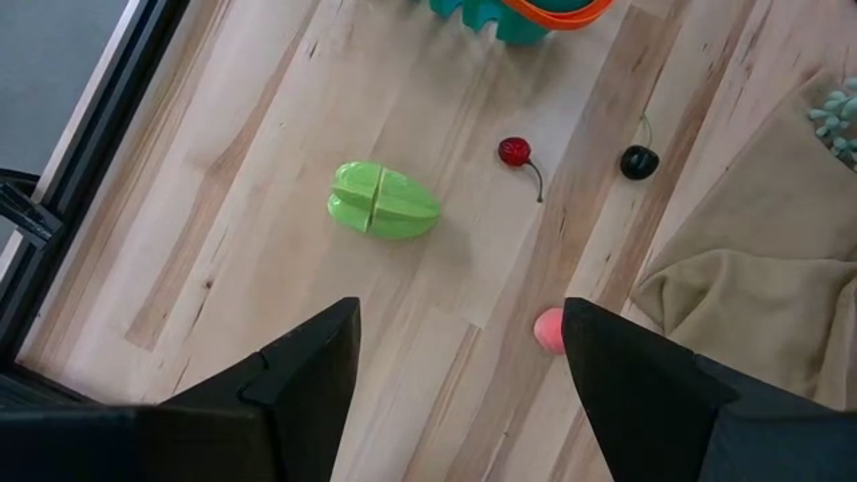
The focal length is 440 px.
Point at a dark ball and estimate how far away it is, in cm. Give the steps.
Location: (638, 165)
Opposite edges: (628, 178), (648, 148)
Size in pixels = √((648 − 628)² + (178 − 148)²) = 36 px
Real size ≈ 2.5 cm
Depth = focal length × real size / size in pixels = 440 × 2.5 / 36 = 30.6 cm
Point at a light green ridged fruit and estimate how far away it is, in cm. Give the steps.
Location: (382, 205)
Opposite edges: (334, 184), (435, 224)
Size in pixels = √((435 − 334)² + (224 − 184)²) = 109 px
Real size ≈ 7.5 cm
Depth = focal length × real size / size in pixels = 440 × 7.5 / 109 = 30.3 cm
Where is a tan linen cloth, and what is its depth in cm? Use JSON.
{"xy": [745, 289], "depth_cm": 30.7}
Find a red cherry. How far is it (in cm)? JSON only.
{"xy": [513, 149], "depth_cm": 31.6}
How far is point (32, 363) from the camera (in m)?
0.328
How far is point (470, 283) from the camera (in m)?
0.327
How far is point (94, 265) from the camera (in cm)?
33.1
